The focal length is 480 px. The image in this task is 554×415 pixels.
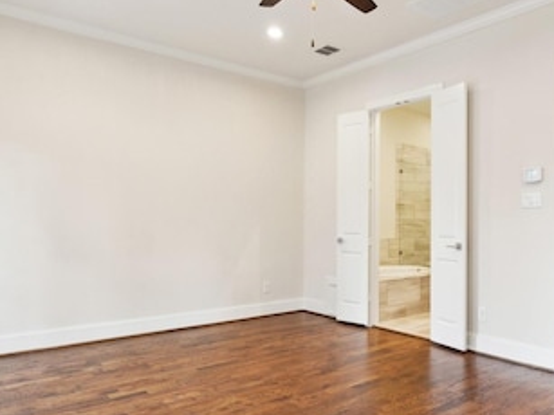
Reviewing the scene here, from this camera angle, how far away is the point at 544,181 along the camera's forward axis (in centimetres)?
334

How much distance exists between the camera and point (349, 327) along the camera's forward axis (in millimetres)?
5010

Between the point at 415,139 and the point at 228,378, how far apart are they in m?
4.92

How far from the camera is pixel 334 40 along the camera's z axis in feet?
15.5

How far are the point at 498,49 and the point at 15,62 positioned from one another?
160 inches

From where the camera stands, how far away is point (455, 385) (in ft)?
10.1

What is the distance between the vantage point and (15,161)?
181 inches

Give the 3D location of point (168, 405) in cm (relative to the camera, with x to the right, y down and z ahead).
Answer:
(-63, 123, 311)

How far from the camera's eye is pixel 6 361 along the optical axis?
14.0ft

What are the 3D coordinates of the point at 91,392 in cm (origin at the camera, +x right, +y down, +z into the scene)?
(-117, 123, 343)

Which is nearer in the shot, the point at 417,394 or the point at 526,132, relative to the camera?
the point at 417,394

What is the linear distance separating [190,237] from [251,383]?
88.9 inches

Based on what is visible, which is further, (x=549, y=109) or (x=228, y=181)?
(x=228, y=181)

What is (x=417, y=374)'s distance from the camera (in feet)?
11.0

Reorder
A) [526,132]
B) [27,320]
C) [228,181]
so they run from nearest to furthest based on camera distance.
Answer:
[526,132] → [27,320] → [228,181]

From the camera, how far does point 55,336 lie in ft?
15.3

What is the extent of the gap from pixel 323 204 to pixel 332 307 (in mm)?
1240

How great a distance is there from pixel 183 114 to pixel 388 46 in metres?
2.24

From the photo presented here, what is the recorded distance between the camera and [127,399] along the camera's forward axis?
3.25 meters

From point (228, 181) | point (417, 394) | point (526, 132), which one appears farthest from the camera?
point (228, 181)

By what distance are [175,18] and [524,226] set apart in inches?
135

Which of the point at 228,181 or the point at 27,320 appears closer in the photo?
the point at 27,320

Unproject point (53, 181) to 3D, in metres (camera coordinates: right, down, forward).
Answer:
(-1.87, -0.21, 4.72)
